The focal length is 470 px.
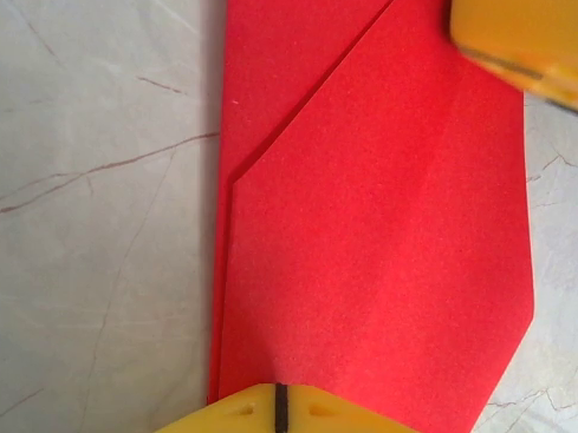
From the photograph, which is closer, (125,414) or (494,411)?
(125,414)

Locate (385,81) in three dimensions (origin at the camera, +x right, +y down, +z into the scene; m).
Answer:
(0.020, -0.028, 0.098)

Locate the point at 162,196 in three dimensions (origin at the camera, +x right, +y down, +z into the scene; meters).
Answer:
(-0.020, -0.003, 0.074)

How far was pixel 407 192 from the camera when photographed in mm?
107

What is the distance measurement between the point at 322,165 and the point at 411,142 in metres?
0.027

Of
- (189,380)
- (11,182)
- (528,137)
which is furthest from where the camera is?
(528,137)

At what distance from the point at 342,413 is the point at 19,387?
1.95 inches

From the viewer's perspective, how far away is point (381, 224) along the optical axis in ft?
0.338

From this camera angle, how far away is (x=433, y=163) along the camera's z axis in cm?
11.1

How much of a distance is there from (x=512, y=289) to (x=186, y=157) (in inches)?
4.46

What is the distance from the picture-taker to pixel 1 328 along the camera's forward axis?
6.3 centimetres

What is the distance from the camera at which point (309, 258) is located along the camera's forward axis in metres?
0.092

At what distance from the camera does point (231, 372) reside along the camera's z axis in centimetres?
8.5

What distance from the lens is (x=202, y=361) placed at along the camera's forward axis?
83mm

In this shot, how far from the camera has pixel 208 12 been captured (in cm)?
7.5

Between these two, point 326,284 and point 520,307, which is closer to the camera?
point 326,284

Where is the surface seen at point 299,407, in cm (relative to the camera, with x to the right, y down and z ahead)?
(0.2, 3.3, 7.8)

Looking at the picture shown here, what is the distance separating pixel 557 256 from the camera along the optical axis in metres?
0.159

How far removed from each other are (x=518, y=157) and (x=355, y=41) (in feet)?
0.228

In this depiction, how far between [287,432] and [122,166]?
4.7 cm

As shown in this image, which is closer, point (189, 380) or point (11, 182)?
point (11, 182)

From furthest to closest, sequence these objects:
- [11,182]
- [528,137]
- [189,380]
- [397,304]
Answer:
[528,137] → [397,304] → [189,380] → [11,182]
